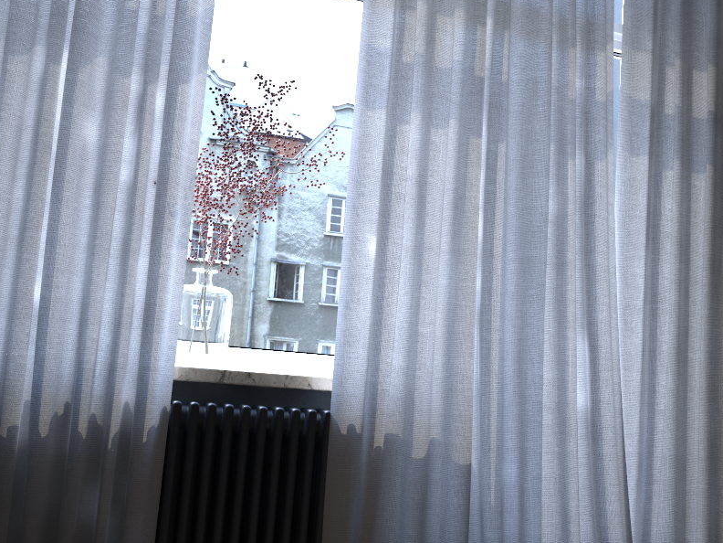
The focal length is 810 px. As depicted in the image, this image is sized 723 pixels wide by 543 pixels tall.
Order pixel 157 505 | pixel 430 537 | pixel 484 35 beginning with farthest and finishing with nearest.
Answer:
pixel 484 35 → pixel 430 537 → pixel 157 505

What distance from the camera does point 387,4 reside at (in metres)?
2.42

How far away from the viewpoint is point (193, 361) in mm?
2296

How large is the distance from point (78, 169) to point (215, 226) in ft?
1.39

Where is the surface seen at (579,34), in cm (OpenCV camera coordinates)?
(71, -77, 262)

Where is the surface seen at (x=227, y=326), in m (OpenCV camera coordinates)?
(-0.39, 0.16, 2.37)

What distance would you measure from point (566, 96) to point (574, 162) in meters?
0.21

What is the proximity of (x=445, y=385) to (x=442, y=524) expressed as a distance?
388 mm

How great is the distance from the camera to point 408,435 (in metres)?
2.26

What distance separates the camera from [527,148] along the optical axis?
8.12 feet

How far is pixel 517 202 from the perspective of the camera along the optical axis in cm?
247

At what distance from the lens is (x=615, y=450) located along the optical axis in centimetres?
240

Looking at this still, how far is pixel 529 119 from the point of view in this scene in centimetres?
249

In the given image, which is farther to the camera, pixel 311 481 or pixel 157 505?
pixel 311 481

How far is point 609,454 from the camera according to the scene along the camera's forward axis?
2.38 meters

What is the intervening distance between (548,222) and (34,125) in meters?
1.48

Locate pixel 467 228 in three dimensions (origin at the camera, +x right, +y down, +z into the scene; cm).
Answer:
(31, -12, 237)

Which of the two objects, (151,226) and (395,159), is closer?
(151,226)

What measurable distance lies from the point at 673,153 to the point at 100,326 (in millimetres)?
1835

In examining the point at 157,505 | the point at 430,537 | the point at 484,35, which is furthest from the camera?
the point at 484,35

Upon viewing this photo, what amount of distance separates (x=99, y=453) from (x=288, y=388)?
55 centimetres

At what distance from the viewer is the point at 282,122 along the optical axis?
8.85ft
